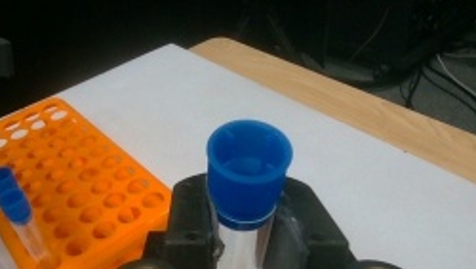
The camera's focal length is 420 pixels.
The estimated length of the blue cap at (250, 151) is 2 centimeters.
